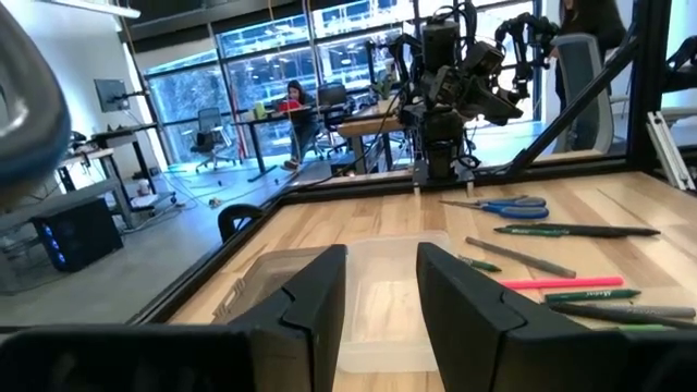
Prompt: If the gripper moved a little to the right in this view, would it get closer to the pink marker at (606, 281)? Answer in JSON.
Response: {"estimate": "yes"}

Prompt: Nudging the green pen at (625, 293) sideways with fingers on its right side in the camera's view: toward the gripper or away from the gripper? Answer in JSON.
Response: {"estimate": "toward the gripper"}

